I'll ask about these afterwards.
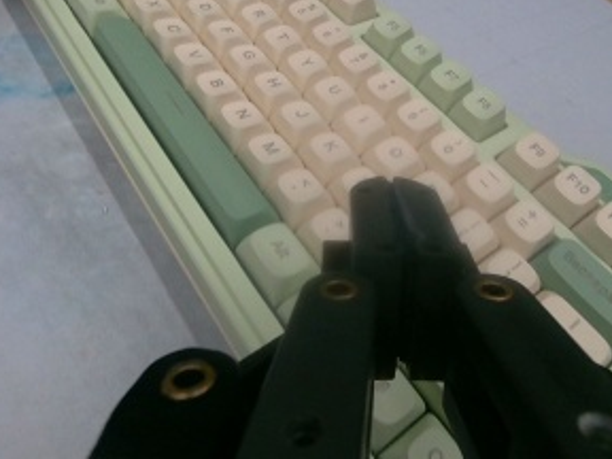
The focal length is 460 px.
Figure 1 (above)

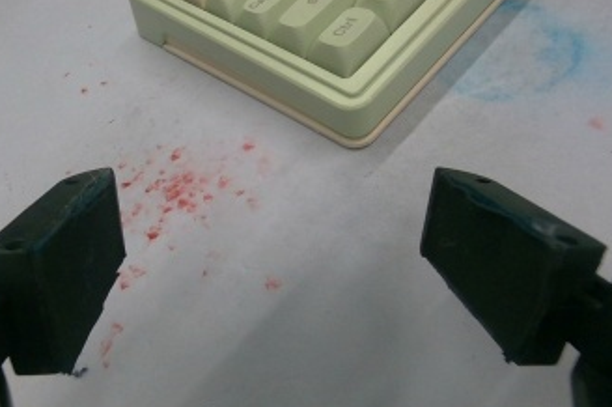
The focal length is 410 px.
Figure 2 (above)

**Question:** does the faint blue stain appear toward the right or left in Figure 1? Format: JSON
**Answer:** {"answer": "left"}

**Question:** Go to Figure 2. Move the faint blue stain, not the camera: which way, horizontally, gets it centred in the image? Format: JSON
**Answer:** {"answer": "left"}

